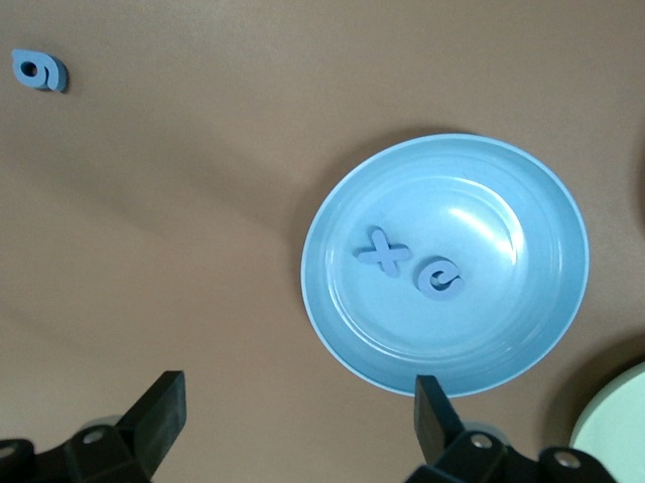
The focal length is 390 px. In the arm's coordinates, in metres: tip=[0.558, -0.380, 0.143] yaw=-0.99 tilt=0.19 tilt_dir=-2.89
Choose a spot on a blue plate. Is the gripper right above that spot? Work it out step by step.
Blue plate: at (524, 343)
Where the gripper would land: (322, 283)
Error right in the image ≈ 0.151 m
Error up in the image ≈ -0.047 m
Image right, in the arm's axes = (cos(yaw), sin(yaw)) = (cos(-0.99), sin(-0.99)) = (0.549, -0.836)
Image up, in the arm's axes = (-sin(yaw), cos(yaw)) = (0.836, 0.549)
Move = error right * image right + error up * image up = 0.151 * (0.549, -0.836) + (-0.047) * (0.836, 0.549) = (0.044, -0.152) m
New position = tip + move = (0.558, -0.380) + (0.044, -0.152) = (0.602, -0.532) m
Length of the move = sqrt(0.044^2 + (-0.152)^2) = 0.158 m
Lined up (within 0.02 m)? 0.158 >= 0.02, so no
